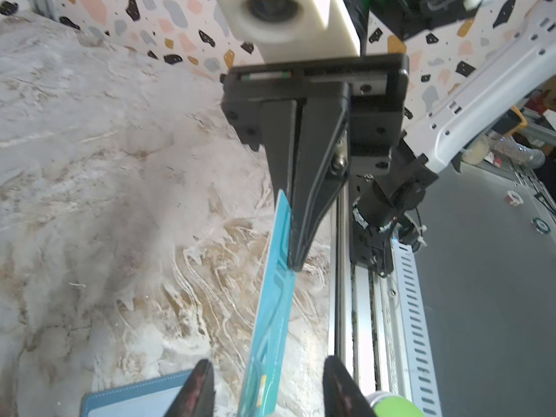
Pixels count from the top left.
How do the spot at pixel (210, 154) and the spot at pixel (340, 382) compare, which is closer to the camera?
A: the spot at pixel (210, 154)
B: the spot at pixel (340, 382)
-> B
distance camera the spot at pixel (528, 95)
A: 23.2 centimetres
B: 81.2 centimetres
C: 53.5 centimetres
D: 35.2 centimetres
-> D
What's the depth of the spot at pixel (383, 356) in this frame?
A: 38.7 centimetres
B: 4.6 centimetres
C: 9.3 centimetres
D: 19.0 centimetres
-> A
